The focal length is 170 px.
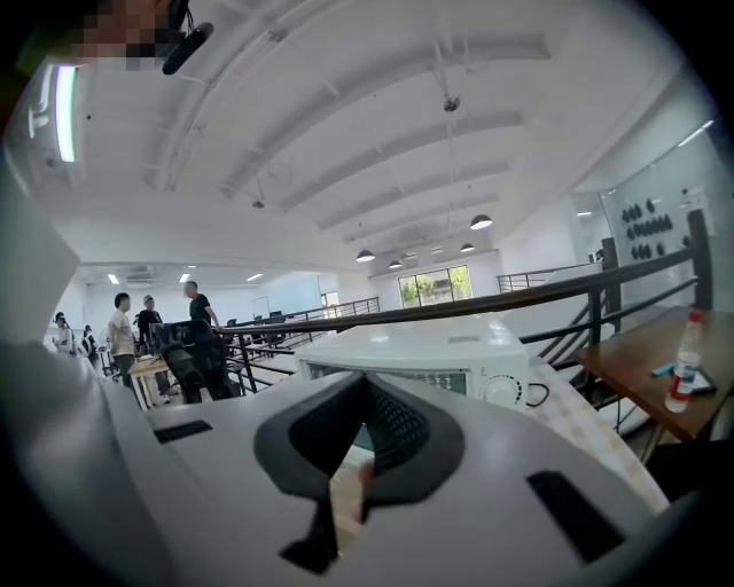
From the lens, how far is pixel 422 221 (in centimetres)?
507.8

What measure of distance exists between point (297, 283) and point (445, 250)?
516.9cm

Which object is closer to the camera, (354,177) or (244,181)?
(244,181)

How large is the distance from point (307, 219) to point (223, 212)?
93.38 inches

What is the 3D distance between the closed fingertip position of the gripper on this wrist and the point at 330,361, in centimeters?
22.9

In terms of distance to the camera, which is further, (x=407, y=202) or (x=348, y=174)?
(x=407, y=202)

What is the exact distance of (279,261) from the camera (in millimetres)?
4122

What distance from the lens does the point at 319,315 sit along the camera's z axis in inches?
203.14

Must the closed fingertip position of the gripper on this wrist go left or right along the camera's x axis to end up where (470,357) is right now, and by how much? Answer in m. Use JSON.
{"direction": "right", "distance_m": 0.137}

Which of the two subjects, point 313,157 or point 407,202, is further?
point 407,202

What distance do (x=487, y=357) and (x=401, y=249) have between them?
6.30 metres

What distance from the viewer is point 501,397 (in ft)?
0.56

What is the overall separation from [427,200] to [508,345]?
16.400ft

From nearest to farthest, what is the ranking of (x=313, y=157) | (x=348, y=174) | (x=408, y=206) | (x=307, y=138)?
(x=307, y=138), (x=313, y=157), (x=348, y=174), (x=408, y=206)

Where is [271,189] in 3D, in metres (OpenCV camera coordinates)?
(-2.104, -2.169, 3.134)

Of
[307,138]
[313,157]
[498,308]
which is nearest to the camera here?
[498,308]

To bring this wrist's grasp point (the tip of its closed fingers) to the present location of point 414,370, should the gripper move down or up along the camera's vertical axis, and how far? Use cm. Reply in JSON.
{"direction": "down", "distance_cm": 6.4}

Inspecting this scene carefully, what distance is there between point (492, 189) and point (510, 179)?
0.60m

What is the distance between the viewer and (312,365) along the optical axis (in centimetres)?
35.5

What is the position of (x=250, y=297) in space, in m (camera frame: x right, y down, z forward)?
(-3.512, 0.218, 4.556)

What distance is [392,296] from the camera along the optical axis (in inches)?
242.15

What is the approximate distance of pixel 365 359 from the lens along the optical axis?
268 mm

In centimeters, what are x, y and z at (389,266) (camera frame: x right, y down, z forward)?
(73.3, -84.8, 611.6)

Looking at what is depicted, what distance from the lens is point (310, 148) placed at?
236.1 cm

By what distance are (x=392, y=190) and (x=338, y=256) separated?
278.0 cm

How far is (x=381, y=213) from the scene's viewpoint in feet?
15.64

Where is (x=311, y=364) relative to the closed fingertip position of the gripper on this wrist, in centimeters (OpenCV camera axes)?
(-12.1, 11.1, 25.0)
